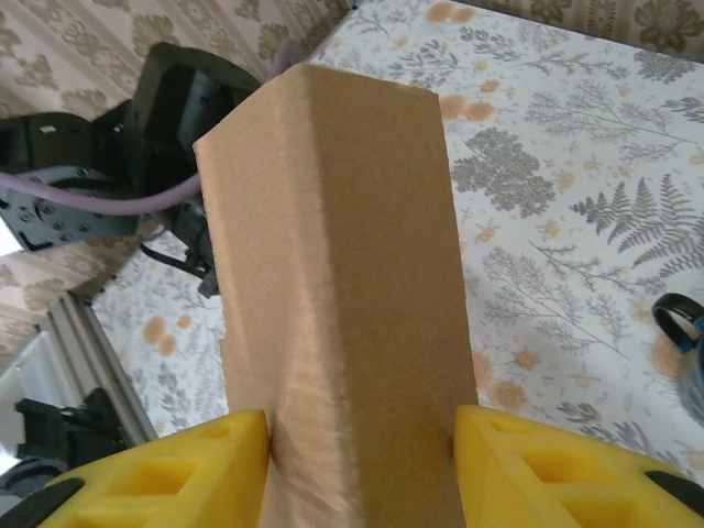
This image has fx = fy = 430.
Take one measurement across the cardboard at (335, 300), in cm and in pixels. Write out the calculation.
Real size ≈ 5.7 cm
Edges: (225, 315), (462, 285)
Apparent size = √((462 − 225)² + (315 − 285)²) = 239 px
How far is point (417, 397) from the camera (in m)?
0.09
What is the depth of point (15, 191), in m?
0.23
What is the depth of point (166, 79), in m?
0.25
